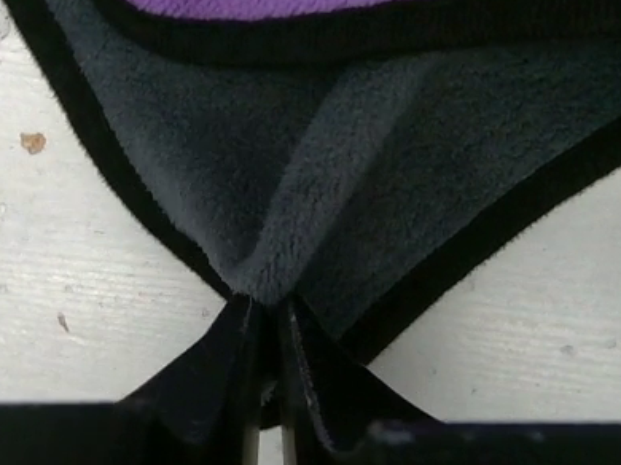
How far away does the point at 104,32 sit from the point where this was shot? Around 13.2 centimeters.
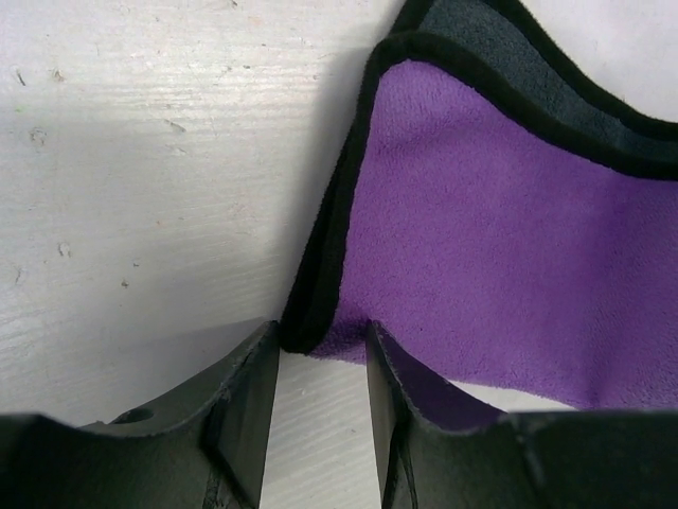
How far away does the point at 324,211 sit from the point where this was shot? Around 14.7 centimeters.
